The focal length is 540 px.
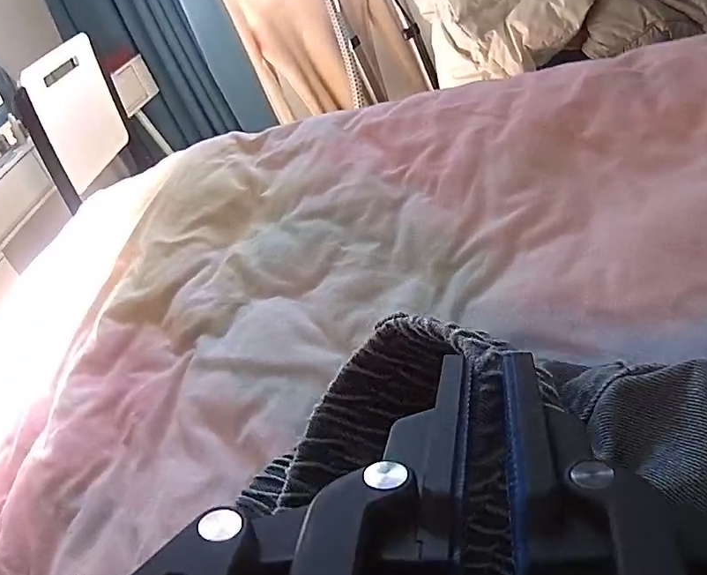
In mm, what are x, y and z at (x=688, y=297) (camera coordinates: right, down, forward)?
(167, 8, 235)

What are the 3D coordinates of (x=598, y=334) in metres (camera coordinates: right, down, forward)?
(0.122, 0.026, 0.252)

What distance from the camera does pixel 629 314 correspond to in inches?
9.82

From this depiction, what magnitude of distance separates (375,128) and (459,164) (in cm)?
11.4

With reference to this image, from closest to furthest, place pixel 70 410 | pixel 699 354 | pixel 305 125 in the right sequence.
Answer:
pixel 699 354 < pixel 70 410 < pixel 305 125

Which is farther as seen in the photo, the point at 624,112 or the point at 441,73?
the point at 441,73

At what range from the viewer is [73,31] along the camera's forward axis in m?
1.71

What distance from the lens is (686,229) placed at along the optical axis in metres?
0.26

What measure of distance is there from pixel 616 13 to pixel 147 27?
59.71 inches

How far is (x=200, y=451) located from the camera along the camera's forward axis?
0.33 meters

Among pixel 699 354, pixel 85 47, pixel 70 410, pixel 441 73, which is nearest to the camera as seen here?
pixel 699 354

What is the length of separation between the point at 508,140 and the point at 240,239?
0.24m

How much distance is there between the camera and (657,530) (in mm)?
58

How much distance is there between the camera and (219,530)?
0.07 meters

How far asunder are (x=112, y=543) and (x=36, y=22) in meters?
2.05

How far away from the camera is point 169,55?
1648 millimetres

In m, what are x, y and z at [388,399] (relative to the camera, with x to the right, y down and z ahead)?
(0.010, 0.034, 0.161)

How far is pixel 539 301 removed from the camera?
28.8 cm

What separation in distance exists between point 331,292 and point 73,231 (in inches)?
18.87

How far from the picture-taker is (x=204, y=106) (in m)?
1.74

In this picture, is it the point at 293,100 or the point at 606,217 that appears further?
the point at 293,100

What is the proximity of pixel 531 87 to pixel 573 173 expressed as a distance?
11.4cm

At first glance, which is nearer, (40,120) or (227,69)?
(40,120)
